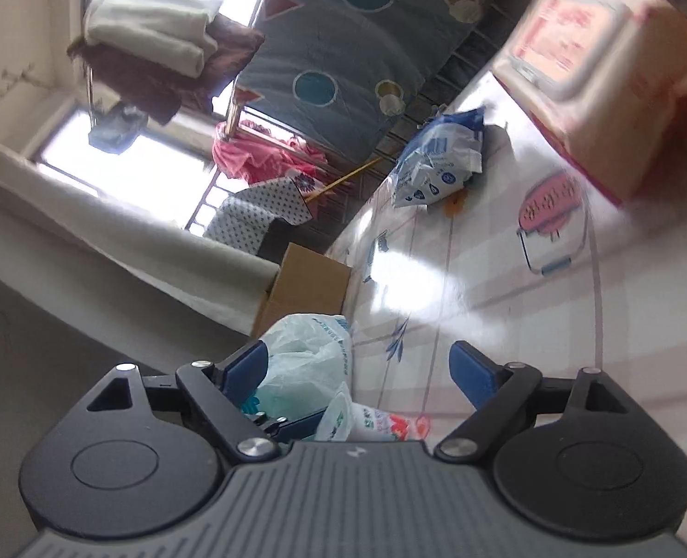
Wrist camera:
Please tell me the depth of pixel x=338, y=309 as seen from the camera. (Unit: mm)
Pixel x=338, y=309 sits about 558 millimetres away.
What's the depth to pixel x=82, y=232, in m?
That's 1.012 metres.
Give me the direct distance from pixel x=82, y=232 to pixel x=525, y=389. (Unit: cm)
Roughly 139.0 centimetres in a straight line.
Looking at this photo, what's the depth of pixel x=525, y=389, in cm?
That's 7.4 centimetres.
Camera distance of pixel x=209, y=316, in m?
I'd estimate 1.027 metres.
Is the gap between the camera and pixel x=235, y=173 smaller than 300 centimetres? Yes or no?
Yes
